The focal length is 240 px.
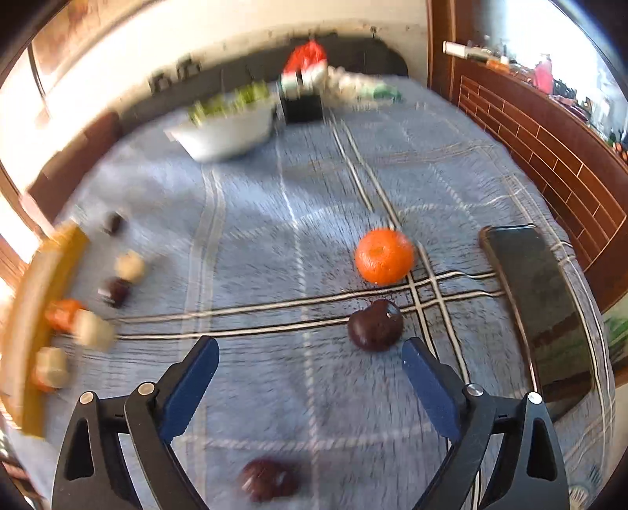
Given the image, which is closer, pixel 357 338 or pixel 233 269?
pixel 357 338

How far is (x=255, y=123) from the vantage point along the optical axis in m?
0.228

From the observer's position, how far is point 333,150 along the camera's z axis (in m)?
0.245

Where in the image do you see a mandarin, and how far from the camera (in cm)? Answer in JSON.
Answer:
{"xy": [385, 255], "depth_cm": 13.5}

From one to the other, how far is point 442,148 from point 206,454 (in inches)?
13.92

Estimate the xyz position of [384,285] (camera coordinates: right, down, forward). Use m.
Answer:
(0.045, 0.008, 0.139)

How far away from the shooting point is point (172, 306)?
0.563ft

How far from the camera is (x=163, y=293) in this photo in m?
0.179

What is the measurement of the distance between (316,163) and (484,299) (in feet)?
0.663

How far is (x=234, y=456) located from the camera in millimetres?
105

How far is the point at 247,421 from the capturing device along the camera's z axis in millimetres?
119

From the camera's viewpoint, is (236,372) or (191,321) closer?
(236,372)

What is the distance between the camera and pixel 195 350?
3.62 inches

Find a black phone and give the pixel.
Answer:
[540,309]

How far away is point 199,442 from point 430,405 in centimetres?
13.3

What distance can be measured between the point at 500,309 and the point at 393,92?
41.5 centimetres

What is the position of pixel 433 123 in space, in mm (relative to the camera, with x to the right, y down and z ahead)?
(171, -205, 256)

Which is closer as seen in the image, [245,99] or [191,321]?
[191,321]

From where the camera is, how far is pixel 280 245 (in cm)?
18.7

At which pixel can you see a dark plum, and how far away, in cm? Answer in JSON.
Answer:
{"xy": [375, 324], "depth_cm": 12.3}
